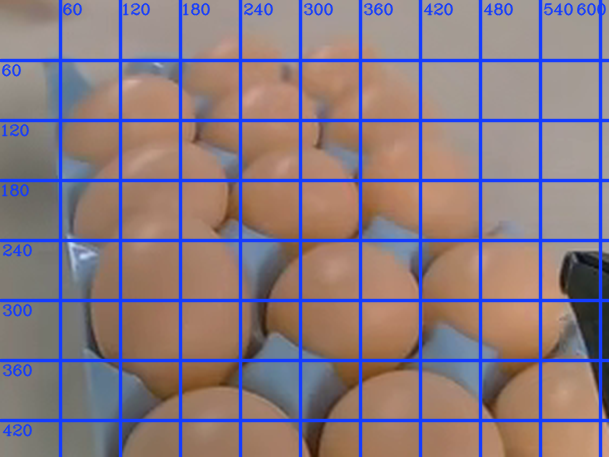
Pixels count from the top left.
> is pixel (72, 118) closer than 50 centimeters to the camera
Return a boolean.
True
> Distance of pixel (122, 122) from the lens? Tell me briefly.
28.3 centimeters, roughly.
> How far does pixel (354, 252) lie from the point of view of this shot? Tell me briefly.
Roughly 23.5 centimeters.
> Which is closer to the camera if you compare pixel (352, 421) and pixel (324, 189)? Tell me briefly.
Going with pixel (352, 421).
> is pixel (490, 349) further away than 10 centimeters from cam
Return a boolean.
True
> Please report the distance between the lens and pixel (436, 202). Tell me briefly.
It's 27.9 centimeters away.
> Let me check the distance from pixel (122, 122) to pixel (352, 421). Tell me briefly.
Estimated: 13.6 centimeters.
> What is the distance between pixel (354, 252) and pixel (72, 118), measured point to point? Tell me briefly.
Estimated: 11.7 centimeters.
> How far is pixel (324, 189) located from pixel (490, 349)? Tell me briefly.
Best guess: 6.8 centimeters.
